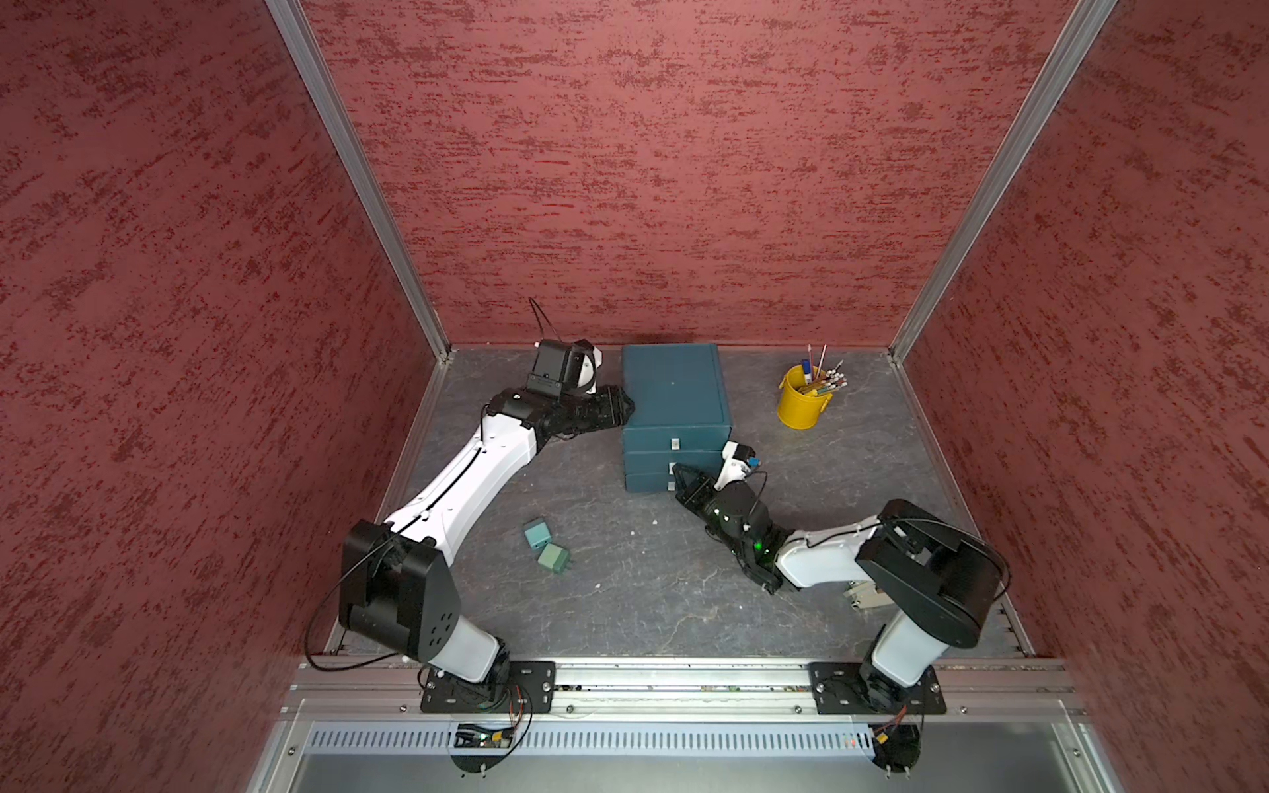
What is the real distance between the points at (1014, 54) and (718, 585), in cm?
100.9
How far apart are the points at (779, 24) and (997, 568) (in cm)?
79.6
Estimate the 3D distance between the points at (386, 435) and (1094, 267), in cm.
130.5
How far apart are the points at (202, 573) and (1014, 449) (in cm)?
127.0
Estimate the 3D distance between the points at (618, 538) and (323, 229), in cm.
75.8
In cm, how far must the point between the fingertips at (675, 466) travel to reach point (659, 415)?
11.8
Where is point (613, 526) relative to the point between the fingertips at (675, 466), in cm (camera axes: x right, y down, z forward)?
-11.7, 12.3, 4.7
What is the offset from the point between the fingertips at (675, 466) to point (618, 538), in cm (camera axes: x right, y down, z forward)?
-10.5, 14.2, 3.1
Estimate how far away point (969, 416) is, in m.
1.01
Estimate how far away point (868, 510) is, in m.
0.96
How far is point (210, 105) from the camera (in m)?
0.61
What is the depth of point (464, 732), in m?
0.73
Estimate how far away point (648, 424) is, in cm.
81.1
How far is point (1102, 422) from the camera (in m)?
0.71
